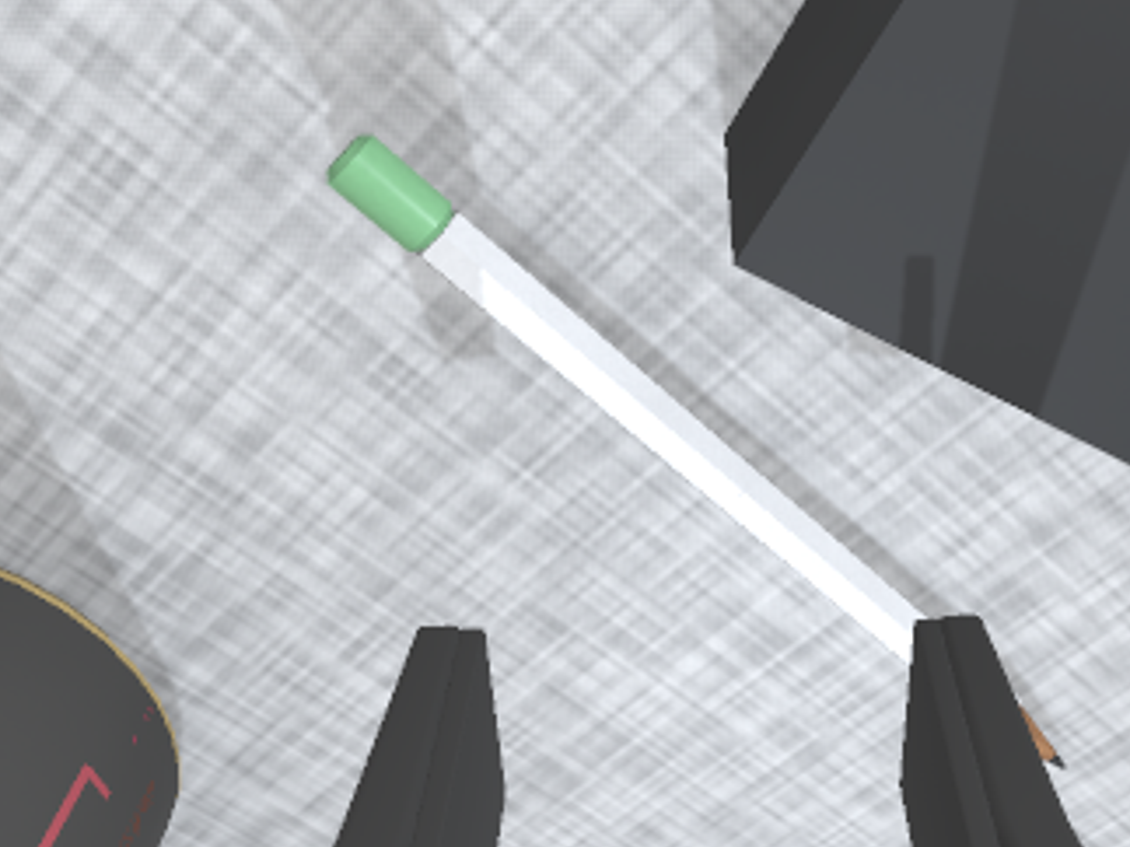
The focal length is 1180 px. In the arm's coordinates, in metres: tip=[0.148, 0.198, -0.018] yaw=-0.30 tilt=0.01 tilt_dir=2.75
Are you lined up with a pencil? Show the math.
Pencil: pixel (620, 390)
Where the gripper would land: (699, 484)
Gap right in the picture ≈ -0.009 m
Gap up in the picture ≈ 0.018 m
Picture right, in the arm's axes = (cos(yaw), sin(yaw)) = (cos(-0.30), sin(-0.30)) = (0.955, -0.296)
Picture up, in the arm's axes = (-sin(yaw), cos(yaw)) = (0.296, 0.955)
Move = gap right × picture right + gap up × picture up = -0.009 × (0.955, -0.296) + 0.018 × (0.296, 0.955) = (-0.003, 0.020) m
New position = tip + move = (0.148, 0.198) + (-0.003, 0.020) = (0.145, 0.218) m
Length of the move = √((-0.003)² + 0.020²) = 0.02022 m
Lined up (within 0.02 m)? 0.02022 ≥ 0.02, so no
